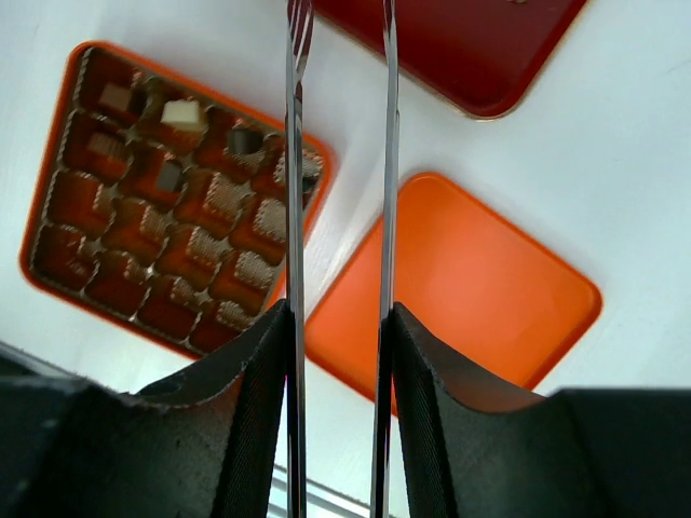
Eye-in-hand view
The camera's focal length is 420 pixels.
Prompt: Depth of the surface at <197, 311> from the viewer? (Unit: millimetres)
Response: It's about 341 mm away.

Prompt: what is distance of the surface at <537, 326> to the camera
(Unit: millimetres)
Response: Roughly 341 mm from the viewpoint.

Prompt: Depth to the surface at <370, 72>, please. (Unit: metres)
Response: Roughly 0.305 m from the viewpoint.

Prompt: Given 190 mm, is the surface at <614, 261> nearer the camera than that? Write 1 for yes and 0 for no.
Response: 0

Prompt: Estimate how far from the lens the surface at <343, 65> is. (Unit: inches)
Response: Its depth is about 12.0 in.

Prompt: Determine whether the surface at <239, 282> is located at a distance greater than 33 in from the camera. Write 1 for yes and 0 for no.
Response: 0

